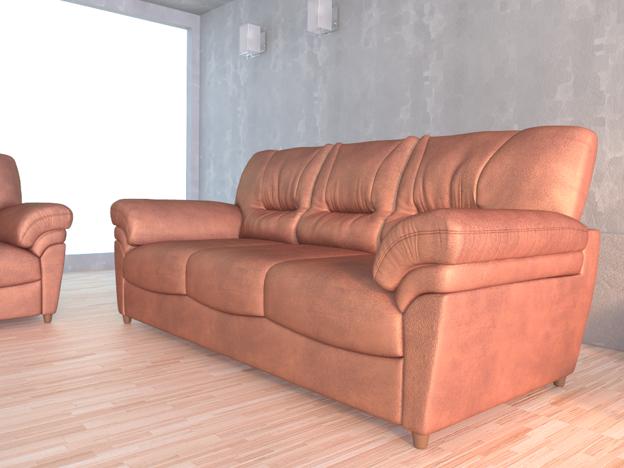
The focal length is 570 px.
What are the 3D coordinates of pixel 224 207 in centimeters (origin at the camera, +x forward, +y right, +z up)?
(329, -51, 15)

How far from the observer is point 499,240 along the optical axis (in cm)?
150

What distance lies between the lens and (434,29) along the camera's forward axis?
3528 millimetres

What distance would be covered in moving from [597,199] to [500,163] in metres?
1.03

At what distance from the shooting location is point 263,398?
191 centimetres

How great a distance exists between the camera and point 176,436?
160 centimetres

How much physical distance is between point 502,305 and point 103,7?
4.71m

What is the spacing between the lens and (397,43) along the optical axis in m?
3.75

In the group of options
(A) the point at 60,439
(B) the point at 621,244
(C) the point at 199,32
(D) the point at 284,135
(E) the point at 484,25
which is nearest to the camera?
(A) the point at 60,439

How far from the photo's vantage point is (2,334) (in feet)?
8.86

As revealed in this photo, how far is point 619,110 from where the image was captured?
2737mm

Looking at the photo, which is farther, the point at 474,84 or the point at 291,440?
the point at 474,84

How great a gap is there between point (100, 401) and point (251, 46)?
3.59m

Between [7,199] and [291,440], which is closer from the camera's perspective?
[291,440]

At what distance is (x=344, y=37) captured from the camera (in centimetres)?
411

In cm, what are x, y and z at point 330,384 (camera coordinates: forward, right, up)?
(176, 6, -47)

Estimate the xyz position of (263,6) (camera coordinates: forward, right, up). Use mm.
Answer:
(4837, -413, 1945)

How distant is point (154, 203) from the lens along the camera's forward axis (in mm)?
2995

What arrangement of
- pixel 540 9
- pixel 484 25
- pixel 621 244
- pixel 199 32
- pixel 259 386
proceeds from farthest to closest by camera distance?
pixel 199 32
pixel 484 25
pixel 540 9
pixel 621 244
pixel 259 386

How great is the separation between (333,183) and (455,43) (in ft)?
4.47

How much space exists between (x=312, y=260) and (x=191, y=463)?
81cm

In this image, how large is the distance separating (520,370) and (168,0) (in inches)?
186

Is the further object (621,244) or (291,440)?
(621,244)
